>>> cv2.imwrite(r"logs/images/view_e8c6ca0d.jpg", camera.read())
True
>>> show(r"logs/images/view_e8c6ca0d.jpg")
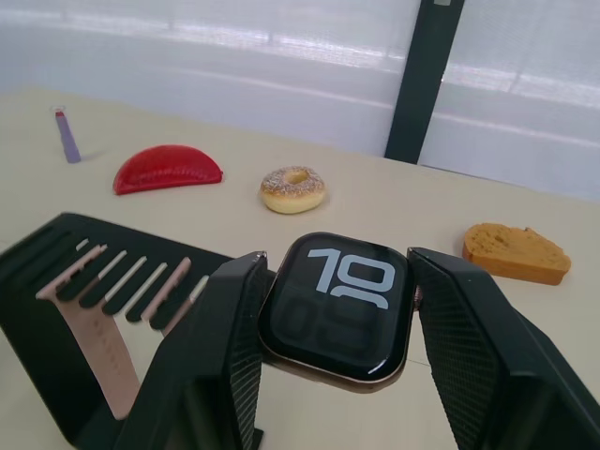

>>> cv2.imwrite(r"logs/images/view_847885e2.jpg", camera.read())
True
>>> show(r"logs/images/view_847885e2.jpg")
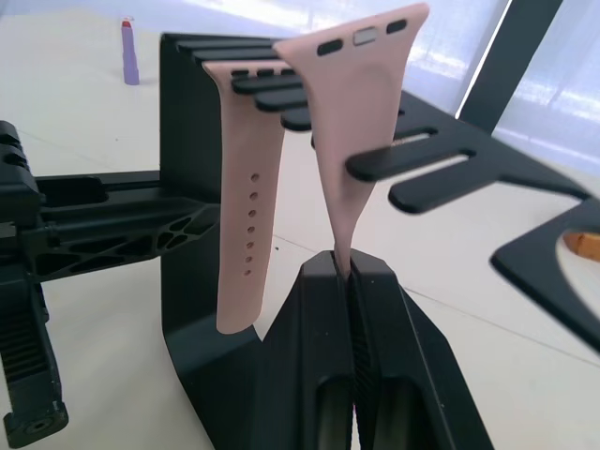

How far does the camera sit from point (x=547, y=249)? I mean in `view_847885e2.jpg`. ~0.065 meters
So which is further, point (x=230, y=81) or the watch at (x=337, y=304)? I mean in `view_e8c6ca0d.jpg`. point (x=230, y=81)
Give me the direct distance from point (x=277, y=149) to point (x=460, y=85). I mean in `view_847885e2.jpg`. ~0.679 meters
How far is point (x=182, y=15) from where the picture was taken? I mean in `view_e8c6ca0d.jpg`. ~0.752 meters
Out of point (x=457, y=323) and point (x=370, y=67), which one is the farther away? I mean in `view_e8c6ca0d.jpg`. point (x=370, y=67)
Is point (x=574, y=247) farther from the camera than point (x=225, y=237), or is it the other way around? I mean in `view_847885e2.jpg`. point (x=574, y=247)
